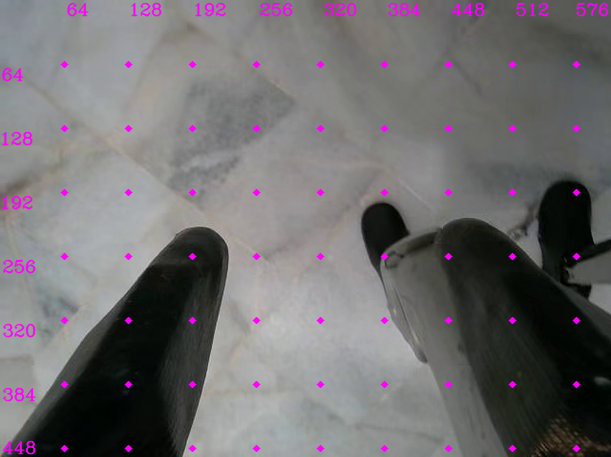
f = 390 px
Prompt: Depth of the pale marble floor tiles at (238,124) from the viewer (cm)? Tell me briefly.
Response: 64.9 centimetres from the camera.

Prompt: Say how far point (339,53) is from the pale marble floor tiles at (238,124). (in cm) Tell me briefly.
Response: Straight line: 20.1 centimetres.

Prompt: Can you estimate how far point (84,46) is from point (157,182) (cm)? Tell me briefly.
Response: 27.1 centimetres or so.

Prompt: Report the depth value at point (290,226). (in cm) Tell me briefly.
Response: Maybe 65.2 centimetres.

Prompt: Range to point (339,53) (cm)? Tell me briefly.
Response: Maybe 62.0 centimetres.

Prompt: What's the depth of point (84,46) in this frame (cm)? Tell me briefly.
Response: The depth is 67.4 centimetres.

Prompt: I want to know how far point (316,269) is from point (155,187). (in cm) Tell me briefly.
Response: approx 31.4 centimetres

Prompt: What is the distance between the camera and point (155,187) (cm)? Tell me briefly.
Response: Around 67.8 centimetres.

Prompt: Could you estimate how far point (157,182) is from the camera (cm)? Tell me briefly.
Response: Around 67.6 centimetres.

